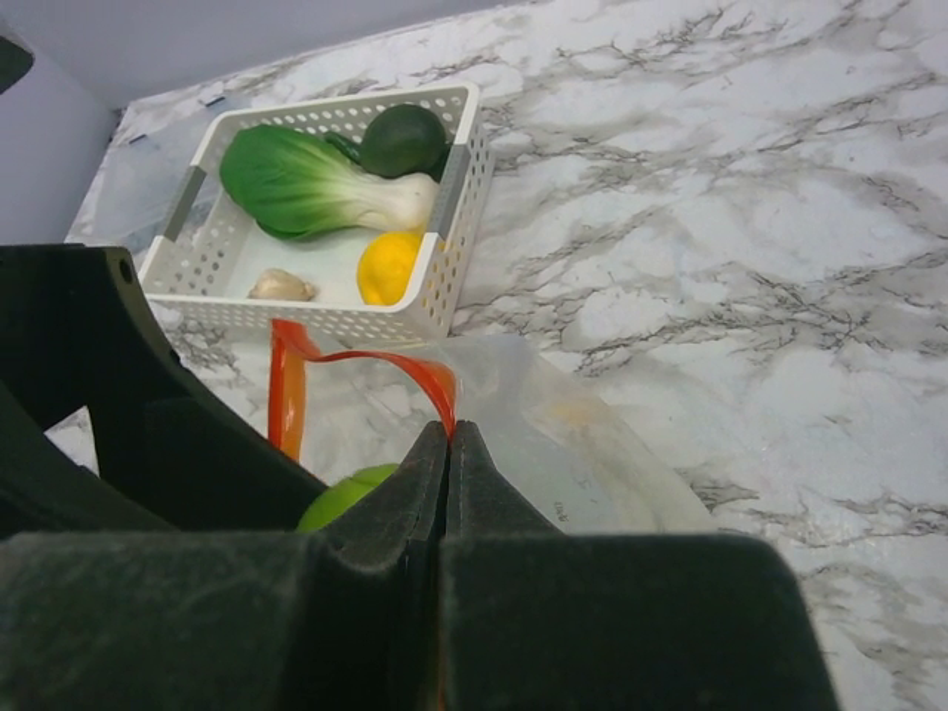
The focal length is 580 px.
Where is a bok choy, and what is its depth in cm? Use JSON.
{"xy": [291, 181], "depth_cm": 52.3}
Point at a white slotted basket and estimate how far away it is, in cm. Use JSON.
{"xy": [202, 274], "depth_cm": 56.8}
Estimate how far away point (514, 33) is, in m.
0.595
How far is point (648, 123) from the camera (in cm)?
48.8
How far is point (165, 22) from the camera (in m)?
0.714
